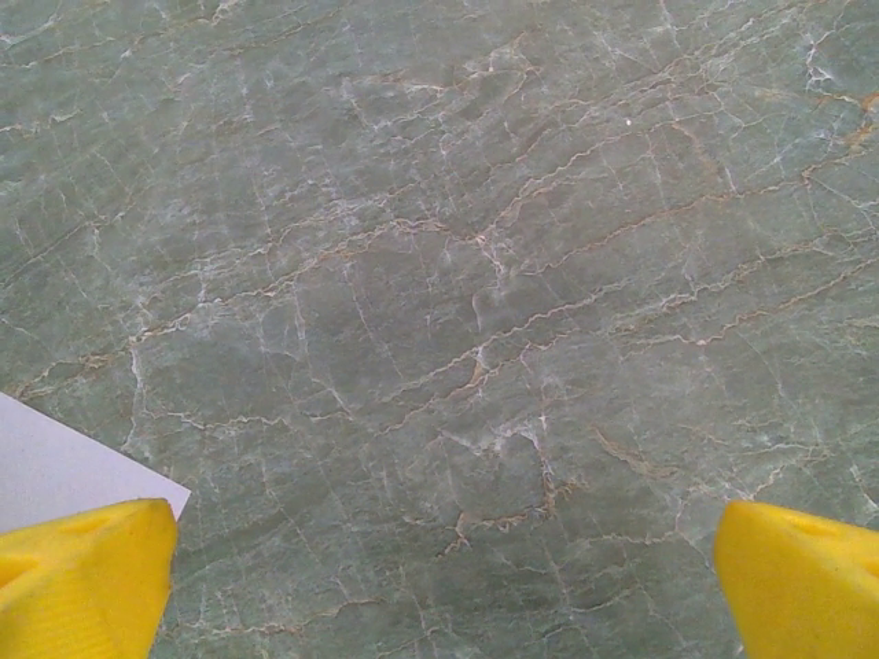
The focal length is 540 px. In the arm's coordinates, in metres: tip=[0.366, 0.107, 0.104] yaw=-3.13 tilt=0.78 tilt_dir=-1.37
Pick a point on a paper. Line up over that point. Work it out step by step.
Paper: pixel (56, 472)
Going straight down, the gripper lands at: (495, 512)
Gap right in the image ≈ -0.168 m
Gap up in the image ≈ 0.013 m
Image right, in the arm's axes = (cos(yaw), sin(yaw)) = (cos(-3.13), sin(-3.13)) = (-1.000, -0.012)
Image up, in the arm's axes = (-sin(yaw), cos(yaw)) = (0.012, -1.000)
Move = gap right × image right + gap up × image up = -0.168 × (-1.000, -0.012) + 0.013 × (0.012, -1.000) = (0.168, -0.011) m
Goal = tip + move = (0.366, 0.107) + (0.168, -0.011) = (0.534, 0.096) m
Distance to move = √(0.168² + (-0.011)²) = 0.168 m
Already lined up (within 0.02 m)? 0.168 ≥ 0.02, so no
